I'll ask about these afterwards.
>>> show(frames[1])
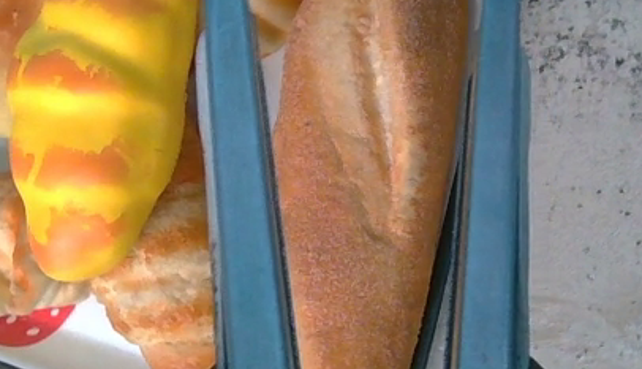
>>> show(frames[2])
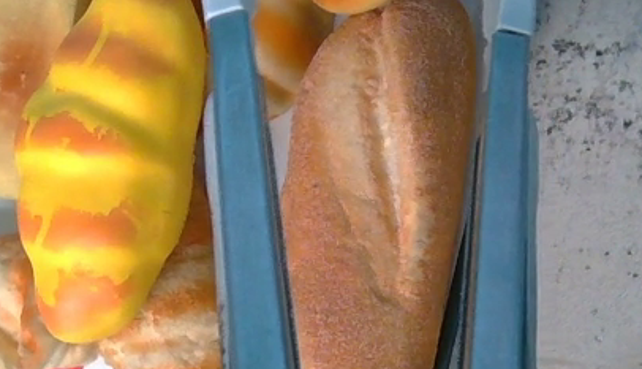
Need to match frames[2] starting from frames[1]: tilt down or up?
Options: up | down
up

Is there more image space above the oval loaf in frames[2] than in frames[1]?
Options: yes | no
yes

